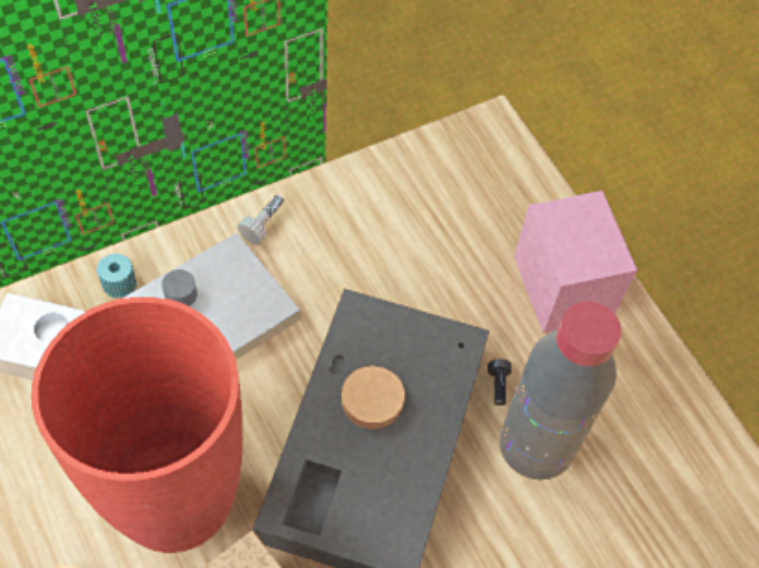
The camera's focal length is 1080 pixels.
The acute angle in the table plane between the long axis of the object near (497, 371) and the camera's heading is 3 deg.
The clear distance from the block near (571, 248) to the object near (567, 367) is 5cm.
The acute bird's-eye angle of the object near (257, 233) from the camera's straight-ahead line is 28 deg.
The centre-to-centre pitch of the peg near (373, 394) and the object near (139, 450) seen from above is 13cm.
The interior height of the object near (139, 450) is 15cm.
